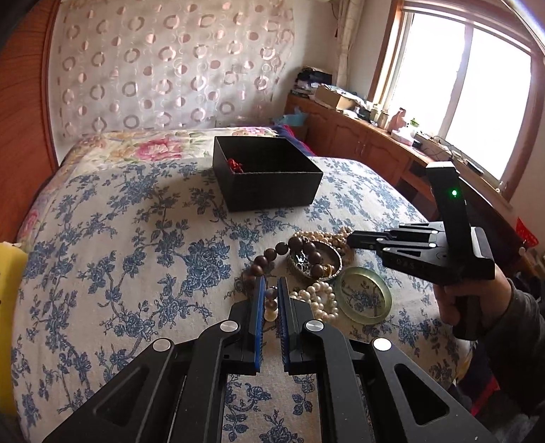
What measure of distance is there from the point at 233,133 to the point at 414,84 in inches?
64.71

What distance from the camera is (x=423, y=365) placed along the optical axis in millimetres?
149

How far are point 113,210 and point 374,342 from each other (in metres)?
0.307

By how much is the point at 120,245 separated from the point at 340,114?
178.9 cm

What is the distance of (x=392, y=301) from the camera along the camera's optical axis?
0.213 metres

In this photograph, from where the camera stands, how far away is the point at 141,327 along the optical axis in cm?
14.1

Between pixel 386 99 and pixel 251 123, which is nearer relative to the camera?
pixel 386 99

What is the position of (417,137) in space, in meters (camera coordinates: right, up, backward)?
(1.148, 0.679, -1.352)

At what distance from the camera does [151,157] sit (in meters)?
0.933

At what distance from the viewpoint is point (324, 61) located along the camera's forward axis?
1902mm

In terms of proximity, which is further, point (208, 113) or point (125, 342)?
point (208, 113)

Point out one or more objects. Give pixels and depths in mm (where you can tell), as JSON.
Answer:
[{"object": "dark brown wooden bead bracelet", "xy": [281, 248]}, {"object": "blue-and-white floral bedspread", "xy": [129, 236], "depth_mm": 209}, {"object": "pale green translucent jade bangle", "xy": [363, 295]}, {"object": "small round metal trinket dish", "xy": [328, 256], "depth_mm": 246}, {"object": "open black rectangular cardboard box", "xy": [267, 173]}, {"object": "white pearl strand", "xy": [315, 300]}]

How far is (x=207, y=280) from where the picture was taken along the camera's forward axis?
0.636 ft

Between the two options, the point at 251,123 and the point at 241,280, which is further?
the point at 251,123

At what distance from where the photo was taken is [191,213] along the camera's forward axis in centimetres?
26.0

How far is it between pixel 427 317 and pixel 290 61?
241.1 centimetres

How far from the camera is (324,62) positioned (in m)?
1.916

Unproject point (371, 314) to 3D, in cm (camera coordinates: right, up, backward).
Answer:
(10.4, -9.6, -19.6)
